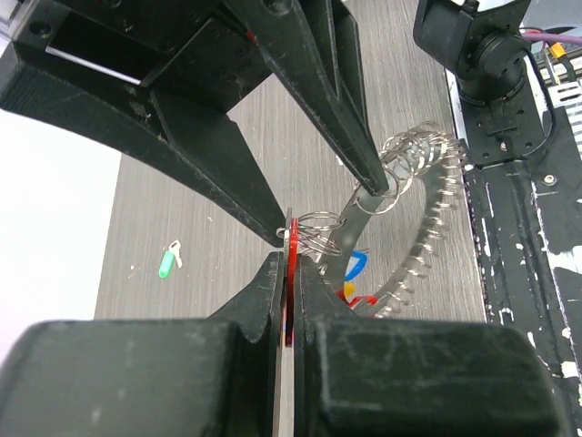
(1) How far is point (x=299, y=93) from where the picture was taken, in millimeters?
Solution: It's about 119 millimeters away.
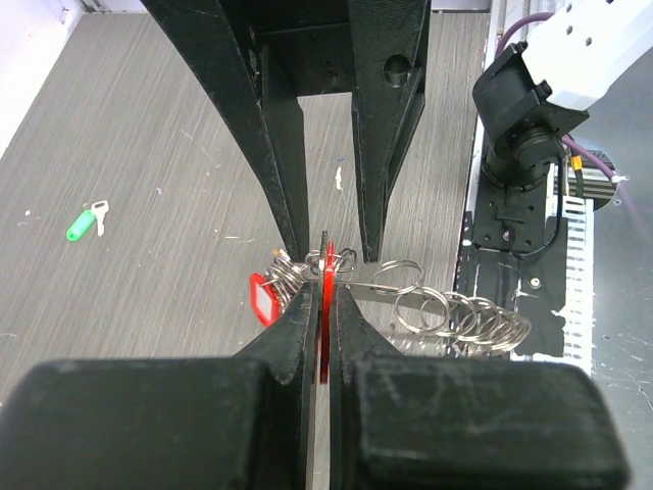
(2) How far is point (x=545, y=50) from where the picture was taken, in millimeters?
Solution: It's about 303 millimeters away.
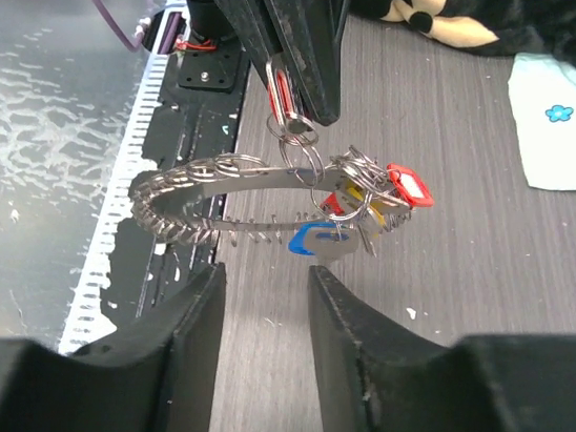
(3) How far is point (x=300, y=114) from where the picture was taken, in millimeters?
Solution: It's about 138 millimeters away.
